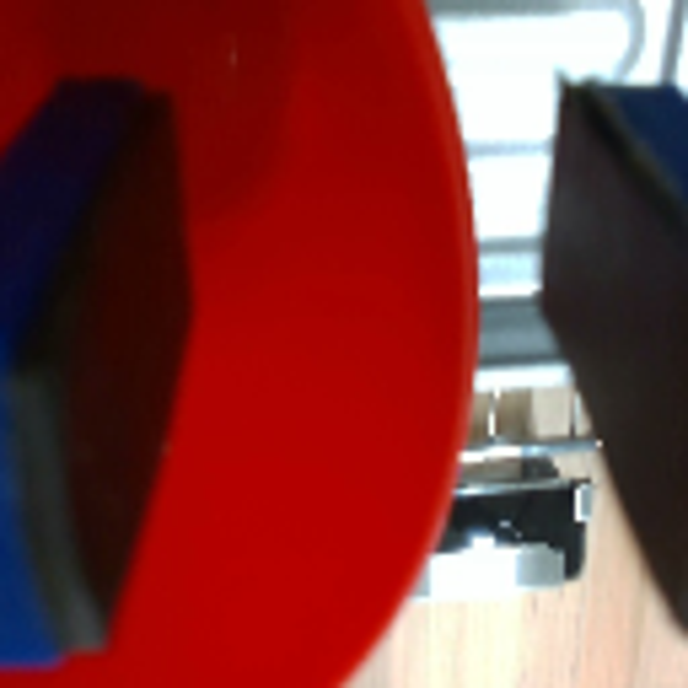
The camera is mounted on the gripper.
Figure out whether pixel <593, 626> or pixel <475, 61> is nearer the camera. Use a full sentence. Of the two, pixel <475, 61> and pixel <593, 626>, the one nearest the camera is pixel <475, 61>.
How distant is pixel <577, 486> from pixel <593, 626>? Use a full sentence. As the crow flies, pixel <593, 626> to pixel <577, 486> is 11.3 cm.
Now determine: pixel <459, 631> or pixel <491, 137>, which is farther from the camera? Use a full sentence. In terms of distance to the camera, between pixel <459, 631> and pixel <491, 137> the larger belongs to pixel <459, 631>.
